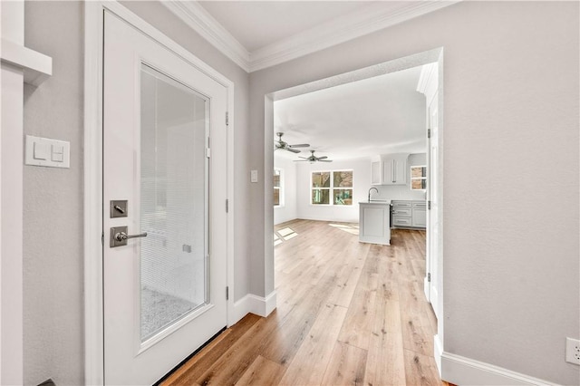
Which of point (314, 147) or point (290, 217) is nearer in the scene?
point (314, 147)

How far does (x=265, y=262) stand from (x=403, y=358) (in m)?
1.31

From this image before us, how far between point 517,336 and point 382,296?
1.35 metres

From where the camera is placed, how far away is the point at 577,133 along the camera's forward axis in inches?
44.9

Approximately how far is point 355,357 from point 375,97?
2979 millimetres

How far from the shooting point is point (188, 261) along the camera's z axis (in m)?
1.60

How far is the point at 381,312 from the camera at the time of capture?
2207 mm

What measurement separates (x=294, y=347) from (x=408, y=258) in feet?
10.3

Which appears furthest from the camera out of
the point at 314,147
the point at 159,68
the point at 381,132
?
the point at 314,147

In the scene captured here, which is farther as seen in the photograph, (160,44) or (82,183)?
(160,44)

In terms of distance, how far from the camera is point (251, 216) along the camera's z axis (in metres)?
2.21

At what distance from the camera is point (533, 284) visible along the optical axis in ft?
4.03

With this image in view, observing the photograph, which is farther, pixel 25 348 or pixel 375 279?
pixel 375 279

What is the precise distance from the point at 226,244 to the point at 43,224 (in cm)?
112

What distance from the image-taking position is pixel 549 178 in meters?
1.19

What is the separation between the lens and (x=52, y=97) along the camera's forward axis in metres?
0.94

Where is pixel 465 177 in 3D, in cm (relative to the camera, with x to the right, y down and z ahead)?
(109, -10, 136)

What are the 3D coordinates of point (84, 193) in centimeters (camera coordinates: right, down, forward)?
(-97, 0, 103)

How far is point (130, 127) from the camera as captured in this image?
121 centimetres

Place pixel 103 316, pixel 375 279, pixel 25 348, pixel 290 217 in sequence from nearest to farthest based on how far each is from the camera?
1. pixel 25 348
2. pixel 103 316
3. pixel 375 279
4. pixel 290 217

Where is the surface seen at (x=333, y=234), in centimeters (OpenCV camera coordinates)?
(124, 119, 630)

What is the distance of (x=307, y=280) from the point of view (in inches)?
119

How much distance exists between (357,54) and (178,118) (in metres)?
1.42
